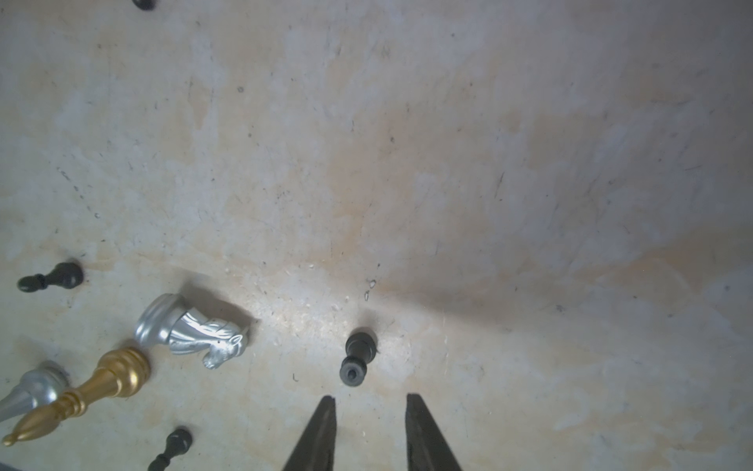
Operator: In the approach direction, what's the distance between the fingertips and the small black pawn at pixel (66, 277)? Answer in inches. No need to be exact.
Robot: approximately 3 inches
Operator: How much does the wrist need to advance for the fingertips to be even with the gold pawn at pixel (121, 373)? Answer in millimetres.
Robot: approximately 44 millimetres
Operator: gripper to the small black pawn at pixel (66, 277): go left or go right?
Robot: left
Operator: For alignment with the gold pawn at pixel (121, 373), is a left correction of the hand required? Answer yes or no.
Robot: yes
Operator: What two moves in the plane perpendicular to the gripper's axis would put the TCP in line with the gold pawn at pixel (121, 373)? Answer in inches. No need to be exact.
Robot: left 6 inches / down 2 inches
